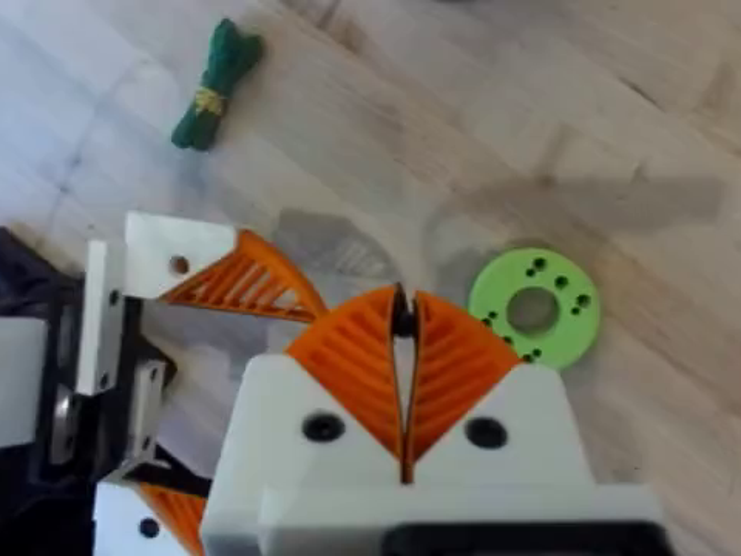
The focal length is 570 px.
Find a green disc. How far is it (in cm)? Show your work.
Pixel: (527, 271)
Edges: (491, 262), (589, 345)
Size in pixels = sqrt((589 - 491)**2 + (345 - 262)**2) = 128 px
Real size ~ 8.9 cm
Depth = focal length * real size / size in pixels = 570 * 8.9 / 128 = 39.6 cm
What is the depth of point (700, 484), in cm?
40.5
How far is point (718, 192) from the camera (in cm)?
38.0
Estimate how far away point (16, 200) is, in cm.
47.2
